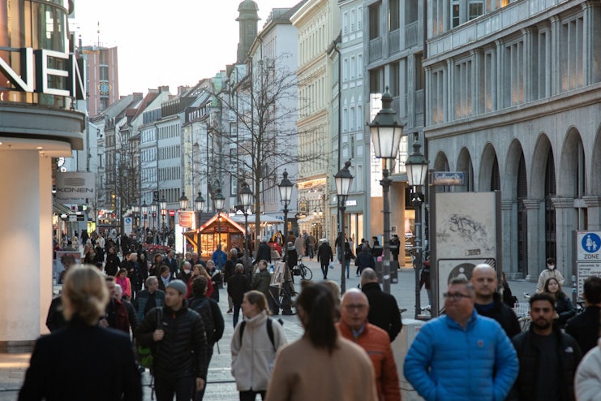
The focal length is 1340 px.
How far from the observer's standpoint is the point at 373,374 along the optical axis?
6837 mm

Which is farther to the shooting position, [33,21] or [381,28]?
[381,28]

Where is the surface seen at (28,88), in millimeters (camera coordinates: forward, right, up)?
(23886, -4797, 1968)

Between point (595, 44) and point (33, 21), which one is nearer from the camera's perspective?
point (33, 21)

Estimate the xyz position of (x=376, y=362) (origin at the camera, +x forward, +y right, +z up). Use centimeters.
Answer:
(949, 54, -115)

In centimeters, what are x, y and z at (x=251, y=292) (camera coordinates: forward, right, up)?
(1205, -44, -83)

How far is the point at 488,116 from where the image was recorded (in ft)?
170

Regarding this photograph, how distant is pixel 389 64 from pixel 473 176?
559 inches

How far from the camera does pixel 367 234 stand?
74233mm

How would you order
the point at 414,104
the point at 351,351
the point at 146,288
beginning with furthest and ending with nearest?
the point at 414,104 → the point at 146,288 → the point at 351,351

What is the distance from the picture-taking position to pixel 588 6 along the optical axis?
42.1 metres

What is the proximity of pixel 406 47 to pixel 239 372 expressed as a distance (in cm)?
5500

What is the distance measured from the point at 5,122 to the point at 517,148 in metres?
29.5

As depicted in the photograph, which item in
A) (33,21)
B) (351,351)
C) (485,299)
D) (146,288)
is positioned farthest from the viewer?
(33,21)

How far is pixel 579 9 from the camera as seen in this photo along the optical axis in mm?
42973

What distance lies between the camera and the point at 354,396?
22.1ft

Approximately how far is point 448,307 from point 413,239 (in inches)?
2303

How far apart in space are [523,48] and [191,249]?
22416 millimetres

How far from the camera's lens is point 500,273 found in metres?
18.2

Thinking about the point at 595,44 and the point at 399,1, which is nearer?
the point at 595,44

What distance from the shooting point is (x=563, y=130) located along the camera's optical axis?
4422 cm

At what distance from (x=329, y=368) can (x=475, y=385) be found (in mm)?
1961

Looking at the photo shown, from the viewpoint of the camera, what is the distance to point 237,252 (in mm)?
45678
